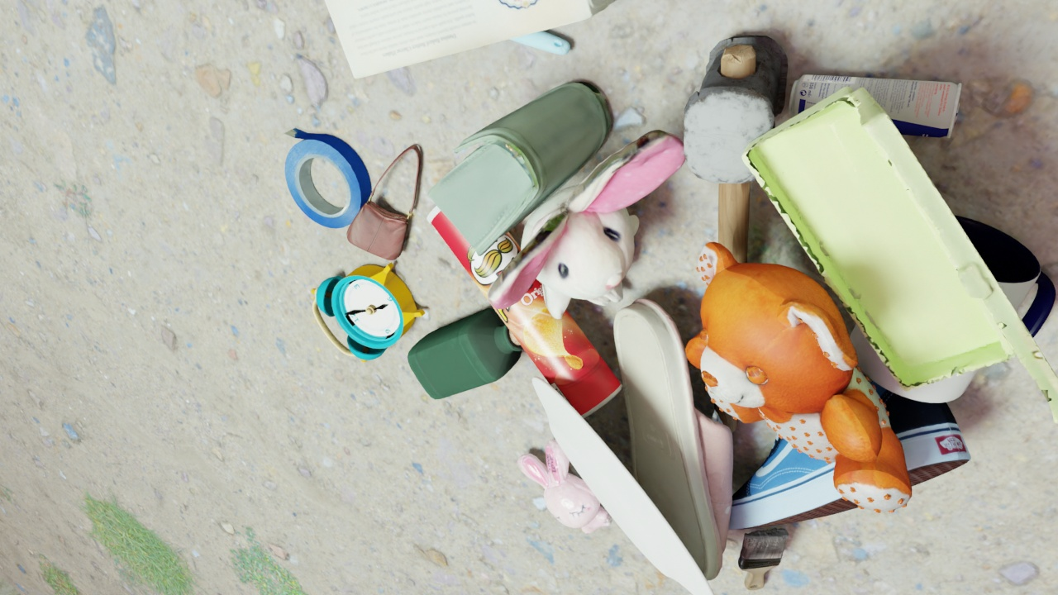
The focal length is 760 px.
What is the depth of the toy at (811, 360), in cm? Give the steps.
Endpoints: (693, 337), (911, 496)
Actual size ≈ 17.1 cm
Size in pixels = √((911 - 693)² + (496 - 337)²) = 270 px
Distance = focal length × actual size / size in pixels = 760 × 17.1 / 270 = 48.1 cm
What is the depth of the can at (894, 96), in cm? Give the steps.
Endpoints: (789, 100), (957, 110)
Actual size ≈ 10.5 cm
Size in pixels = √((957 - 789)² + (110 - 100)²) = 168 px
Distance = focal length × actual size / size in pixels = 760 × 10.5 / 168 = 47.5 cm
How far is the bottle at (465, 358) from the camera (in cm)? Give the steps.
Endpoints: (416, 376), (509, 335)
Actual size ≈ 9.8 cm
Size in pixels = √((509 - 416)² + (376 - 335)²) = 102 px
Distance = focal length × actual size / size in pixels = 760 × 9.8 / 102 = 73.0 cm
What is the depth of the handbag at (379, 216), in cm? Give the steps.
Endpoints: (421, 146), (357, 247)
Actual size ≈ 11.1 cm
Size in pixels = √((421 - 357)² + (247 - 146)²) = 120 px
Distance = focal length × actual size / size in pixels = 760 × 11.1 / 120 = 70.3 cm
